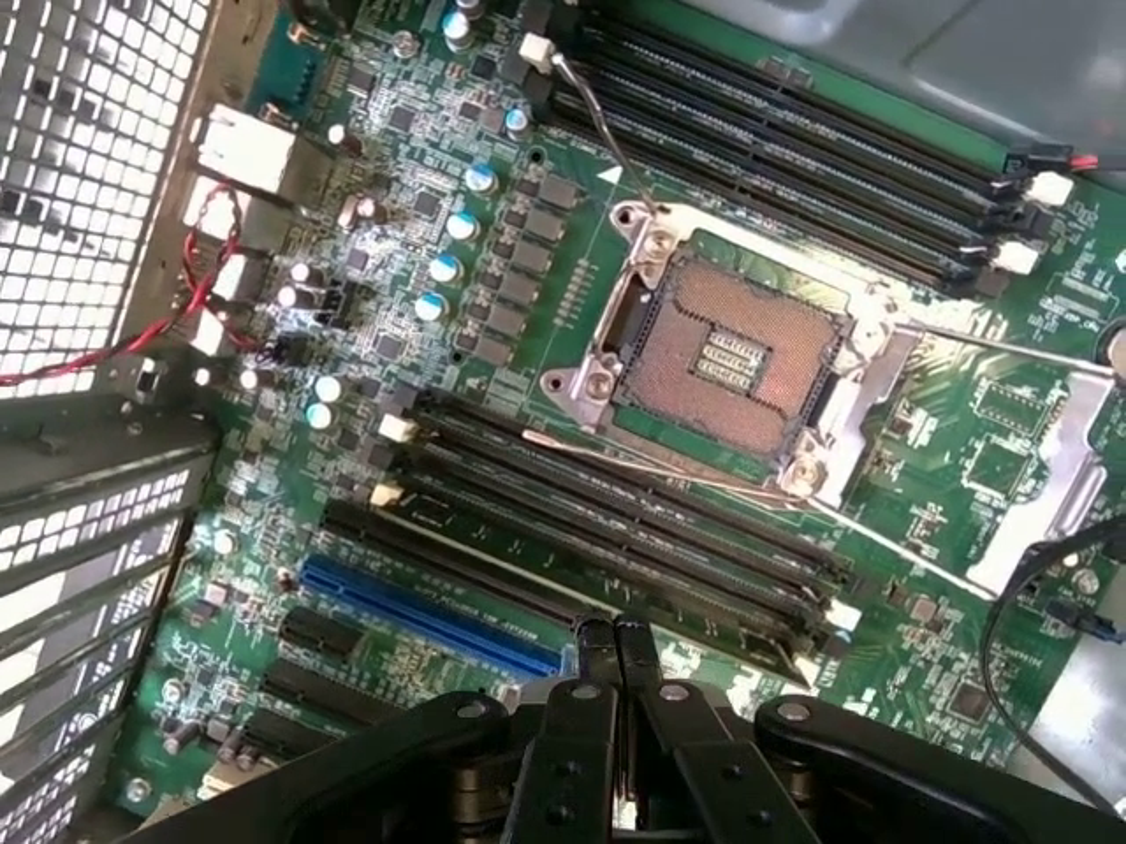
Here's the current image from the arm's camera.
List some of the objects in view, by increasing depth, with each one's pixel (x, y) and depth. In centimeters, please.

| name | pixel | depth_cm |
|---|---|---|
| black memory slot | [861, 132] | 20.3 |
| black memory slot | [817, 213] | 20.5 |
| black memory slot | [722, 143] | 20.5 |
| black memory slot | [570, 115] | 20.6 |
| black memory slot | [796, 157] | 20.6 |
| metal CPU socket | [727, 357] | 21.5 |
| green motherboard | [417, 220] | 21.5 |
| black memory slot | [766, 642] | 21.7 |
| black memory slot | [370, 528] | 21.9 |
| black memory slot | [519, 458] | 22.2 |
| blue expansion slot | [359, 589] | 22.3 |
| black memory slot | [537, 519] | 22.3 |
| black memory slot | [303, 626] | 22.5 |
| black memory slot | [284, 679] | 22.9 |
| black memory slot | [284, 739] | 23.4 |

